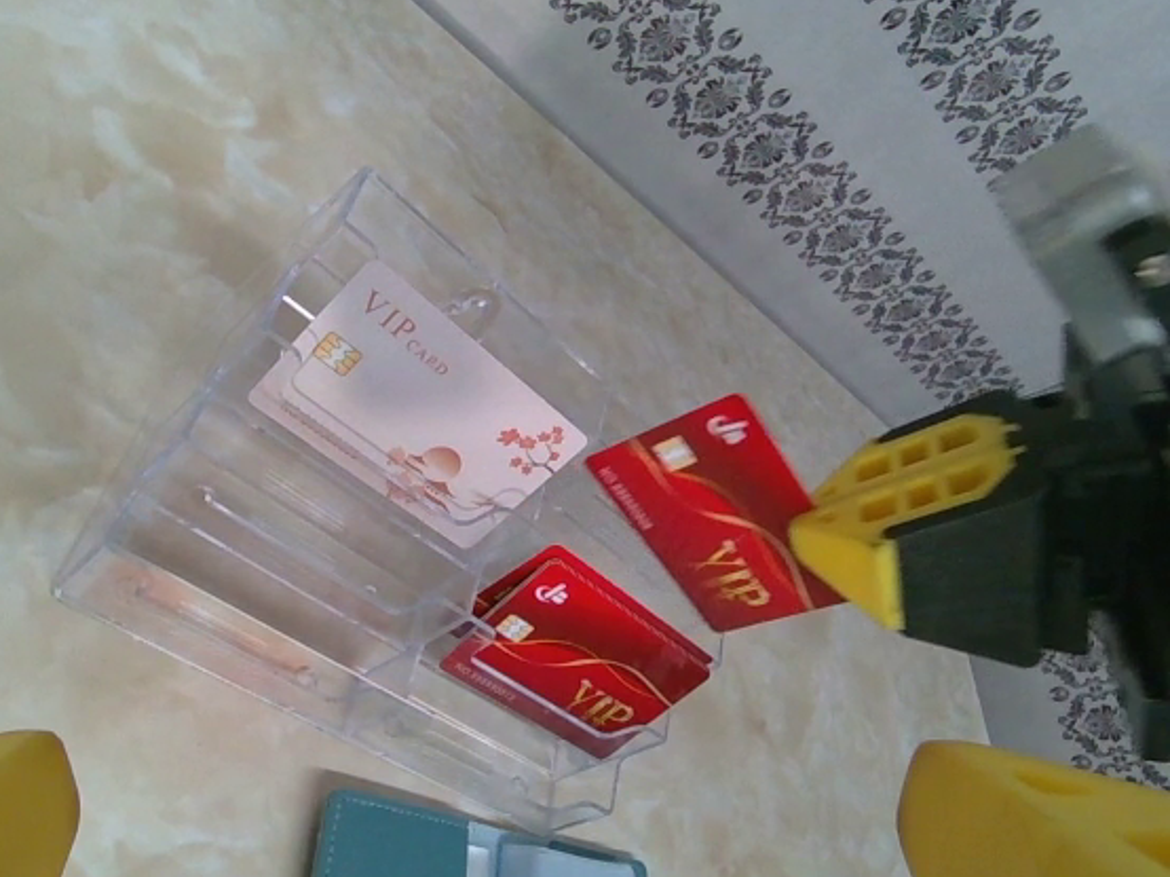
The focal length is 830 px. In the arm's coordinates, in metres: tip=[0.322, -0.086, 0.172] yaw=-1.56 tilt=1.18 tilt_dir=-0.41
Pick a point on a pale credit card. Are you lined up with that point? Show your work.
Pale credit card: pixel (417, 396)
Where the gripper would land, going straight down: (1, 872)
Offset right in the image ~ 0.051 m
Offset up in the image ~ 0.122 m
Image right, in the arm's axes = (cos(yaw), sin(yaw)) = (cos(-1.56), sin(-1.56)) = (0.011, -1.000)
Image up, in the arm's axes = (-sin(yaw), cos(yaw)) = (1.000, 0.011)
Move = offset right * image right + offset up * image up = 0.051 * (0.011, -1.000) + 0.122 * (1.000, 0.011) = (0.123, -0.050) m
Target = tip + move = (0.322, -0.086) + (0.123, -0.050) = (0.445, -0.136) m
Distance to move = sqrt(0.123**2 + (-0.050)**2) = 0.133 m
Lined up (within 0.02 m)? 0.133 >= 0.02, so no
